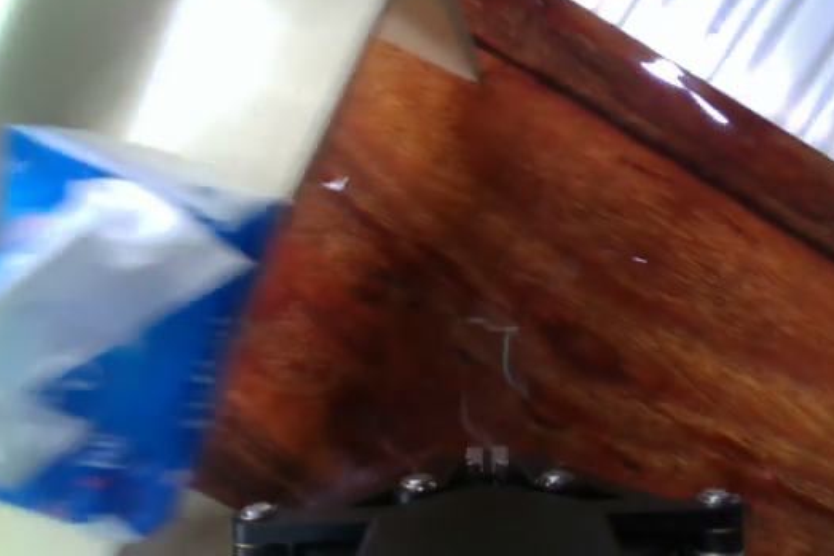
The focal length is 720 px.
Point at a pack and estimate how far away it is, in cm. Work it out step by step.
Position in the image: (99, 335)
Edges: (33, 509), (148, 160)
Apparent span = √((148 - 33)² + (509 - 160)²) = 367 px
Real span ≈ 13.0 cm
Distance from the camera = focal length · real span / apparent span = 720 · 13.0 / 367 = 25.5 cm
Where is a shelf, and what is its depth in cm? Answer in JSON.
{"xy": [243, 62], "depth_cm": 29.6}
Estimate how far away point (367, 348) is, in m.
0.559
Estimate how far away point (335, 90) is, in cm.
29.4
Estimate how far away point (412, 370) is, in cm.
55.7
